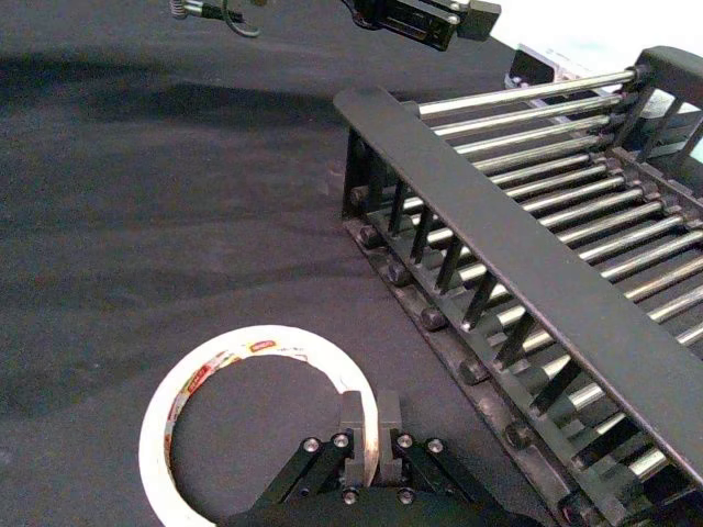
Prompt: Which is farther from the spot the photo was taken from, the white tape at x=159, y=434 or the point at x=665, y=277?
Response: My answer is the point at x=665, y=277.

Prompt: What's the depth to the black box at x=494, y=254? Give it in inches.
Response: 5.3 inches from the camera.

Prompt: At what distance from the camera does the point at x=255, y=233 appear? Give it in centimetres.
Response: Roughly 26.1 centimetres.

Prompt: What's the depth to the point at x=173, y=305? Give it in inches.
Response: 8.6 inches.

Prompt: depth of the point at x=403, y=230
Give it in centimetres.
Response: It's roughly 24.7 centimetres from the lens.

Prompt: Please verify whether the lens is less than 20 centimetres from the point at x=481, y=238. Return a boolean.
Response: true

